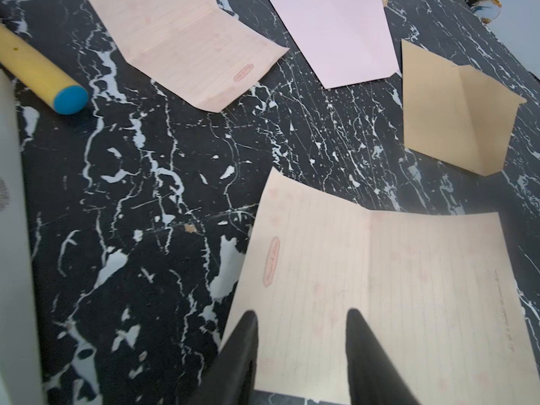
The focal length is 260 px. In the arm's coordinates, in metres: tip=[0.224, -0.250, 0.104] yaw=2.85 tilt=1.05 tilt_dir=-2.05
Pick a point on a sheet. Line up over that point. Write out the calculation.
Sheet: pixel (422, 271)
Where the gripper would land: (258, 334)
Offset right in the picture: about 0.124 m
Offset up in the picture: about 0.041 m
Picture right, in the arm's axes = (cos(yaw), sin(yaw)) = (cos(2.85), sin(2.85)) = (-0.958, 0.287)
Picture up, in the arm's axes = (-sin(yaw), cos(yaw)) = (-0.287, -0.958)
Move = offset right * picture right + offset up * picture up = 0.124 * (-0.958, 0.287) + 0.041 * (-0.287, -0.958) = (-0.131, -0.004) m
New position = tip + move = (0.224, -0.250) + (-0.131, -0.004) = (0.093, -0.254) m
Distance to move = sqrt((-0.131)^2 + (-0.004)^2) = 0.131 m
Lined up to begin with (within 0.02 m)? 0.131 >= 0.02, so no
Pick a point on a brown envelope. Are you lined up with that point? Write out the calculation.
Brown envelope: pixel (460, 109)
Where the gripper would land: (258, 334)
Offset right in the picture: about 0.263 m
Offset up in the picture: about 0.267 m
Picture right, in the arm's axes = (cos(yaw), sin(yaw)) = (cos(2.85), sin(2.85)) = (-0.958, 0.287)
Picture up, in the arm's axes = (-sin(yaw), cos(yaw)) = (-0.287, -0.958)
Move = offset right * picture right + offset up * picture up = 0.263 * (-0.958, 0.287) + 0.267 * (-0.287, -0.958) = (-0.329, -0.180) m
New position = tip + move = (0.224, -0.250) + (-0.329, -0.180) = (-0.105, -0.430) m
Distance to move = sqrt((-0.329)^2 + (-0.180)^2) = 0.375 m
Lined up (within 0.02 m)? 0.375 >= 0.02, so no
